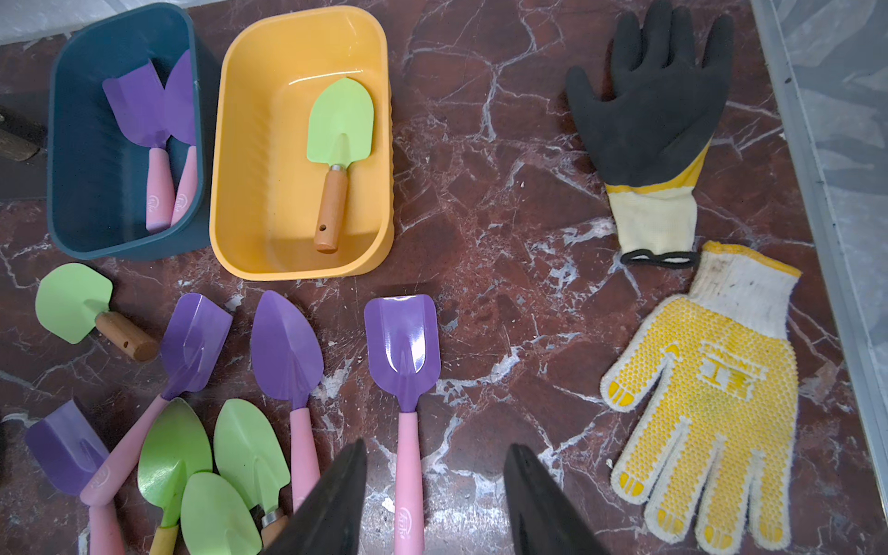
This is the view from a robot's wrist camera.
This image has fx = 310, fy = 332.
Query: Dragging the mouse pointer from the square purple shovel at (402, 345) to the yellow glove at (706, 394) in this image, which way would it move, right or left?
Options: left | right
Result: right
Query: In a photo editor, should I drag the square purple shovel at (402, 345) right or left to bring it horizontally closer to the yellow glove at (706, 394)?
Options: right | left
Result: right
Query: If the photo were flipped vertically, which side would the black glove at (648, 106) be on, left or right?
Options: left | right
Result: right
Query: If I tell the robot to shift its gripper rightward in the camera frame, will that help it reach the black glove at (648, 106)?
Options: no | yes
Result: yes
